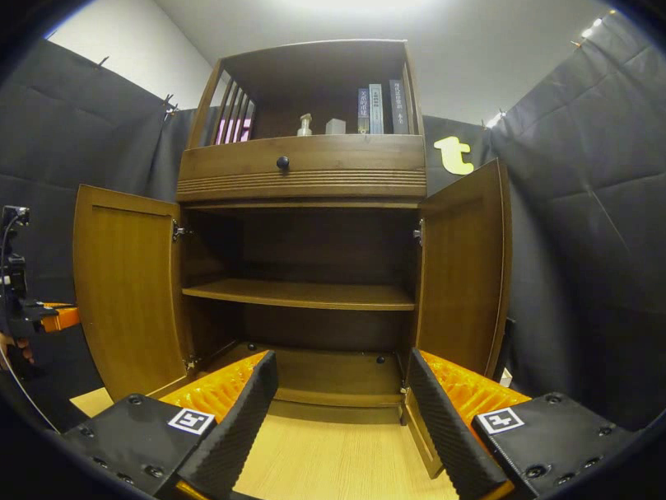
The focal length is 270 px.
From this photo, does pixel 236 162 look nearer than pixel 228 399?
No

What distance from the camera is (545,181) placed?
28.28 inches

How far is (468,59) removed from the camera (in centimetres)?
114.4

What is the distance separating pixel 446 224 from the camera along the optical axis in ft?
1.148

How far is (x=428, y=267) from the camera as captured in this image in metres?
0.447

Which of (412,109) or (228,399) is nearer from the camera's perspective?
(228,399)

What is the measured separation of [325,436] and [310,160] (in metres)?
0.713

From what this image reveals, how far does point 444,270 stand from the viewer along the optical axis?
363 mm

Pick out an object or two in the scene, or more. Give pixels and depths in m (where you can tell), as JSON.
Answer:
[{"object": "brown wooden shoe cabinet", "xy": [300, 176], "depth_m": 0.508}, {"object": "light wood tabletop", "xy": [326, 460]}, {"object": "inner shelf", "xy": [300, 295]}]

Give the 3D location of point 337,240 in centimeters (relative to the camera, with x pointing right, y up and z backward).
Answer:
(1.3, 3.3, -84.9)

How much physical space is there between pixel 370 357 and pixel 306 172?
0.677 m

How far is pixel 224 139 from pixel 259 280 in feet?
1.661

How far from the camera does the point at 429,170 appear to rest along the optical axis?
1213mm

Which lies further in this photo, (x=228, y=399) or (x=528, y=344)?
(x=528, y=344)

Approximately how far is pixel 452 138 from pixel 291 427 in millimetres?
1583

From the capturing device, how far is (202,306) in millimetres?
634

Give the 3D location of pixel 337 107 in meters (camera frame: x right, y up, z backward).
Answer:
(0.009, 0.576, -0.817)

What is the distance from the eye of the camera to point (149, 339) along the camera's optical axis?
1.389 ft
